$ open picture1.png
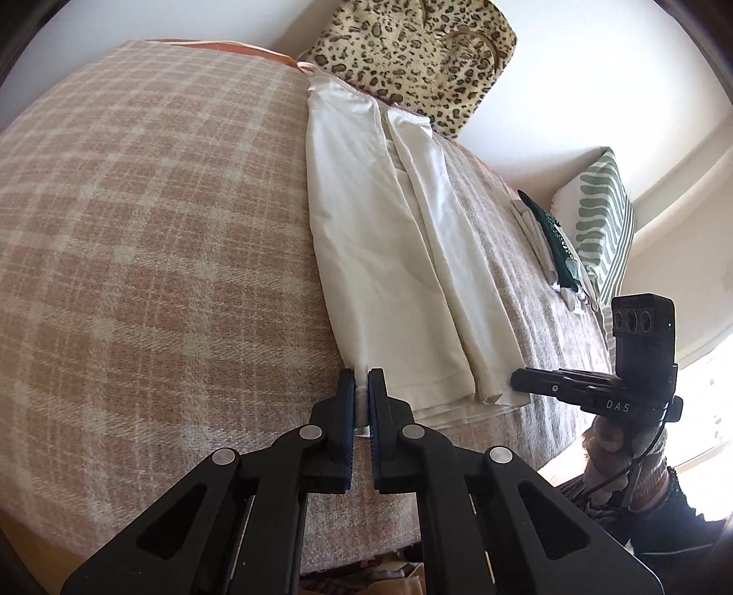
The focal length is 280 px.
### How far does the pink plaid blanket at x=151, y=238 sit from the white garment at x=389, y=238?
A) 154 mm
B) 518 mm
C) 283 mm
A) 154 mm

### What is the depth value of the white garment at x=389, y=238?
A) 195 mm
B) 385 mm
A) 195 mm

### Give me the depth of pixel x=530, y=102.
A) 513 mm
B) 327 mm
A) 513 mm

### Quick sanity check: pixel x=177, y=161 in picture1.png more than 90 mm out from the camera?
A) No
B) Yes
B) Yes

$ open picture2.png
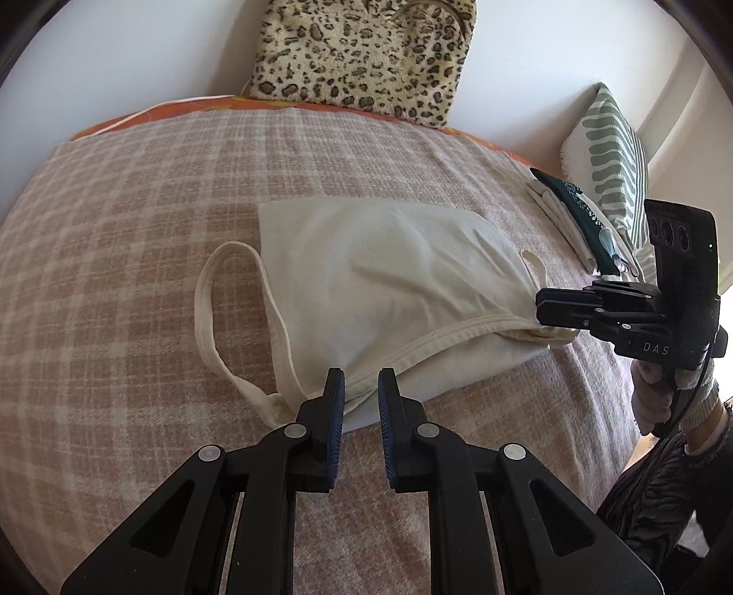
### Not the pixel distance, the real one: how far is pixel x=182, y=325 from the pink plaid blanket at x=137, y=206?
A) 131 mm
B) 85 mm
A) 131 mm

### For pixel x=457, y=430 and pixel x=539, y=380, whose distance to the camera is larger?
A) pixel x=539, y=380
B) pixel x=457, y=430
A) pixel x=539, y=380

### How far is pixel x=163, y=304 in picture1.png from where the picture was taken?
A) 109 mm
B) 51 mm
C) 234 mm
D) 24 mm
A) 109 mm

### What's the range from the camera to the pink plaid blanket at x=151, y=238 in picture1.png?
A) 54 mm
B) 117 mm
B) 117 mm

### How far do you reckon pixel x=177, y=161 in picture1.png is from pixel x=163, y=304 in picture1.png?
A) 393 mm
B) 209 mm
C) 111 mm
C) 111 mm

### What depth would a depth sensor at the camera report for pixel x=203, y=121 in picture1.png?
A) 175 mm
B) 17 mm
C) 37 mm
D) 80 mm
A) 175 mm

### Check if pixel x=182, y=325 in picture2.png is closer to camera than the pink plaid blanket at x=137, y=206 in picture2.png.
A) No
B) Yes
B) Yes

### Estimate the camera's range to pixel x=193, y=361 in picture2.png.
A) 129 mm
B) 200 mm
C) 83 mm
A) 129 mm

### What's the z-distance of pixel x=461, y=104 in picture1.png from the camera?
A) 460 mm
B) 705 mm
A) 460 mm

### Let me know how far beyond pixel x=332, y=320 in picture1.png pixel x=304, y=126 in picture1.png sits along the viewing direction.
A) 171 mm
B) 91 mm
B) 91 mm

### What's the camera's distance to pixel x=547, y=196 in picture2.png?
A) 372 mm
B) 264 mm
A) 372 mm

